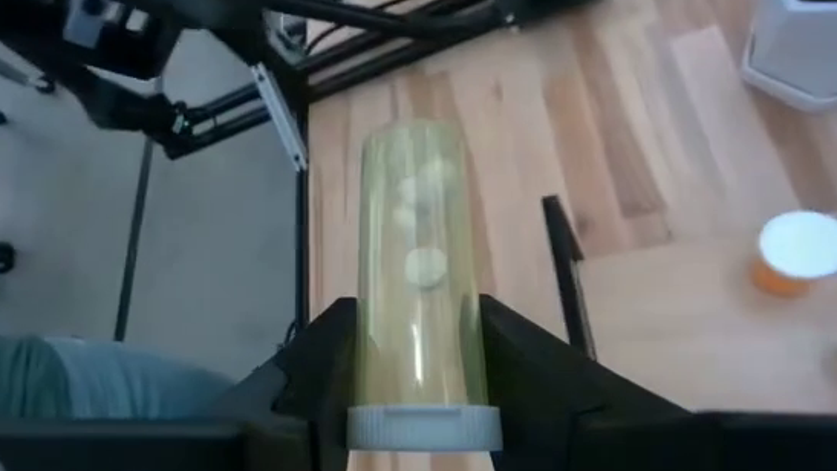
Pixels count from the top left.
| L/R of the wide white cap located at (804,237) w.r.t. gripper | right |
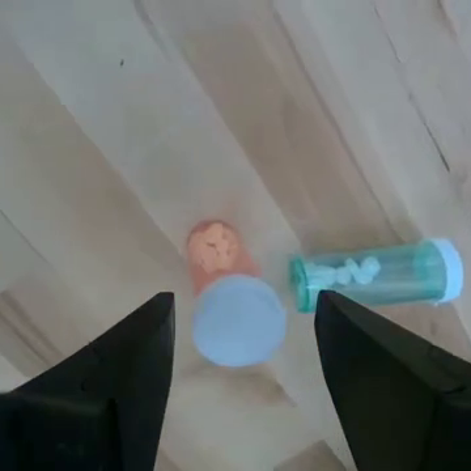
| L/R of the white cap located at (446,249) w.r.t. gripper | right |
